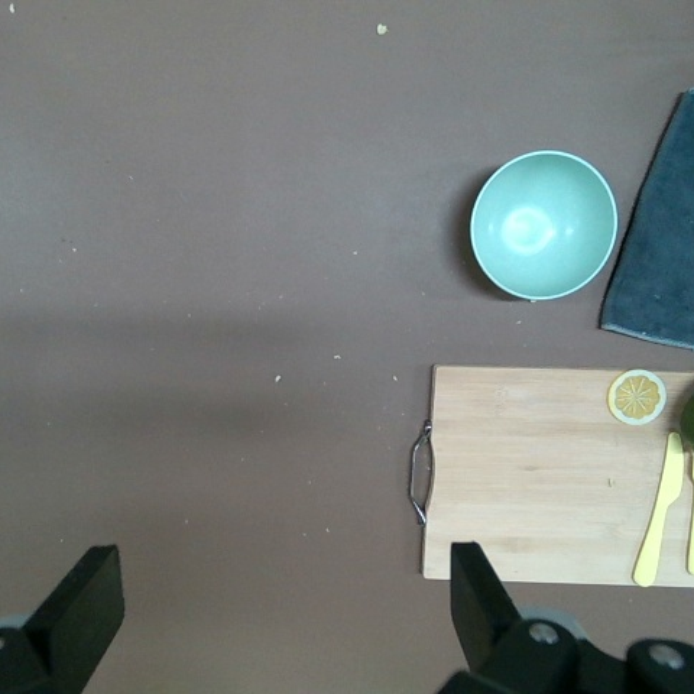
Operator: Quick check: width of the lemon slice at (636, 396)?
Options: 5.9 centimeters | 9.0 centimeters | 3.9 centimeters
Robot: 5.9 centimeters
